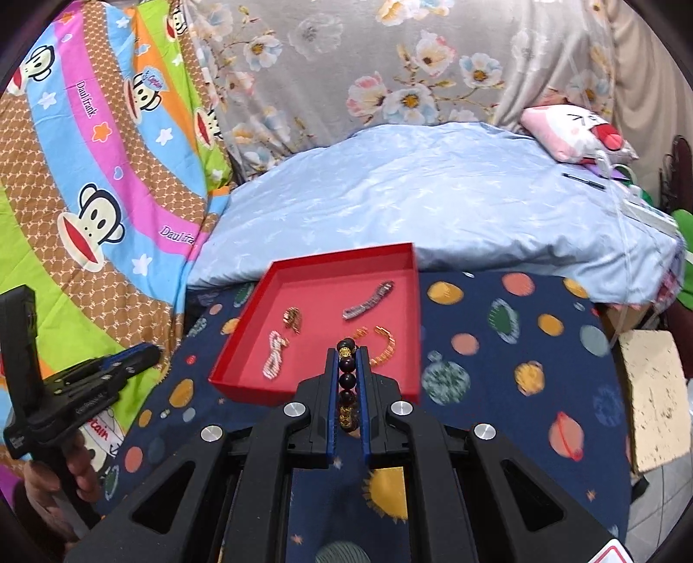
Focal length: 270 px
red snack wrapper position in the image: not in this picture
